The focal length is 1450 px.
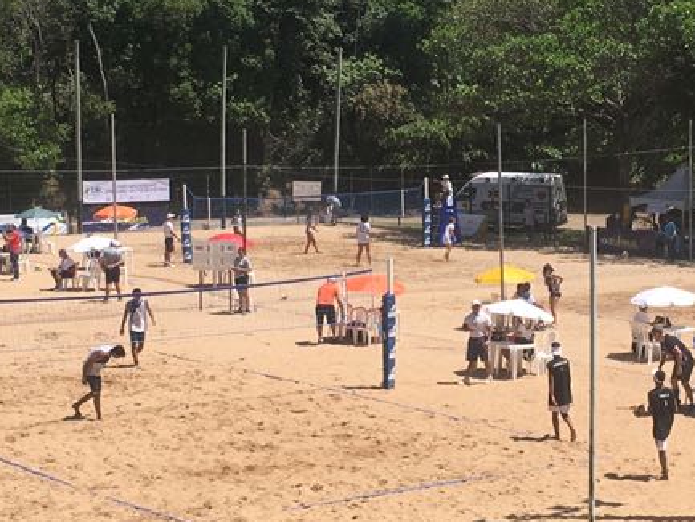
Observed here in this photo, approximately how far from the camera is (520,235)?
166 ft

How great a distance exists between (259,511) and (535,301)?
19.0 m

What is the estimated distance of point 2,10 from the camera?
6553 centimetres

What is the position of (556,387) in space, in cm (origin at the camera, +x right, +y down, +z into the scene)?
(276, 168, 1903)

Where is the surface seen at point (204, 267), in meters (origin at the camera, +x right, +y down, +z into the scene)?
(-3.45, 0.15, 36.07)

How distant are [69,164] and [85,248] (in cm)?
3134

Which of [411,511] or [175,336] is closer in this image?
[411,511]

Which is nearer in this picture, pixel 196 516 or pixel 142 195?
pixel 196 516

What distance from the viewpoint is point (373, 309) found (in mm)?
29238

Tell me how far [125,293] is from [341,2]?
3728cm

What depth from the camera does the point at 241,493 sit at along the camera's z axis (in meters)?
16.7

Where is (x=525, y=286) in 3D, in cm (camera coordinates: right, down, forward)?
(326, 47, 2636)

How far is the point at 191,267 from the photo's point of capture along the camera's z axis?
41416mm

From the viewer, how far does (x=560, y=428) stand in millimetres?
20060

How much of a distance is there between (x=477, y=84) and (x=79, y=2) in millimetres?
22603

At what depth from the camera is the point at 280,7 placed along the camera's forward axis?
226ft

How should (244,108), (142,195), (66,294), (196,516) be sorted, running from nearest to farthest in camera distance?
1. (196,516)
2. (66,294)
3. (142,195)
4. (244,108)

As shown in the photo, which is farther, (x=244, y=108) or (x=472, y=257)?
(x=244, y=108)

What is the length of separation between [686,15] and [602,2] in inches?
193

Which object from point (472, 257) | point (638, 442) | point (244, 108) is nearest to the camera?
point (638, 442)

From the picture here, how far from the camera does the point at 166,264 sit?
43.1 metres

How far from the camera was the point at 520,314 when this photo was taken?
2349 centimetres

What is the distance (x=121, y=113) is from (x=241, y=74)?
5.91 metres
